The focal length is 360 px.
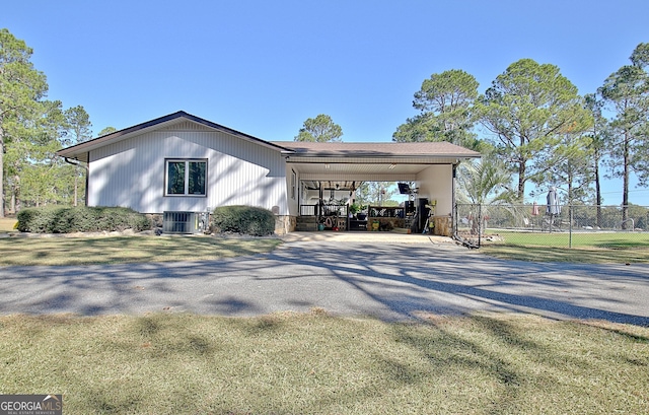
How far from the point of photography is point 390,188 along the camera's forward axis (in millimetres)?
45156

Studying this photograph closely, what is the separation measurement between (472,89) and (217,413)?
34.0 metres

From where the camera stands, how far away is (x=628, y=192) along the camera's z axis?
2753cm

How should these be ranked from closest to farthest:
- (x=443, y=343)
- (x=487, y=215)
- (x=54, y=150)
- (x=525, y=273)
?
(x=443, y=343) → (x=525, y=273) → (x=487, y=215) → (x=54, y=150)

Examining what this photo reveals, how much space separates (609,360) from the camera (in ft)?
8.14

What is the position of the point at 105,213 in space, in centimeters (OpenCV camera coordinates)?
(-752, 21, 1228)

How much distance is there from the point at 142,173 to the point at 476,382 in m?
14.5

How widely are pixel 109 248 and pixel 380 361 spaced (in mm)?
8284

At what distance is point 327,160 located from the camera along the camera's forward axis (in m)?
14.5

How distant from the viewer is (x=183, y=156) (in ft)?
45.7

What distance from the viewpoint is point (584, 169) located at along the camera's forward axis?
29719mm

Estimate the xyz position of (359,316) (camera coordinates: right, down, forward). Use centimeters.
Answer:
(34, 106, 347)

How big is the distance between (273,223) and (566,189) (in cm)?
2969

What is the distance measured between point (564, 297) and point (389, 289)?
2126 mm

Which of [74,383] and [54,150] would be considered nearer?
[74,383]

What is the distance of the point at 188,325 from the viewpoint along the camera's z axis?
10.2 ft

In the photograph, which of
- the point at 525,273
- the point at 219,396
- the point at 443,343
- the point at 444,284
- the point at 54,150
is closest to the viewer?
the point at 219,396

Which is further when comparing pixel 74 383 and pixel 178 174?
pixel 178 174

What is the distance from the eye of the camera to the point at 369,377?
87.0 inches

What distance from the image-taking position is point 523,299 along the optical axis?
429cm

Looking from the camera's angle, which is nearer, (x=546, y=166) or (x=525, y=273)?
(x=525, y=273)

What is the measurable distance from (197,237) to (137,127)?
5.13 m

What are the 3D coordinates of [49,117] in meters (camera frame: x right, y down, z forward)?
(-23.12, -7.58, 29.97)
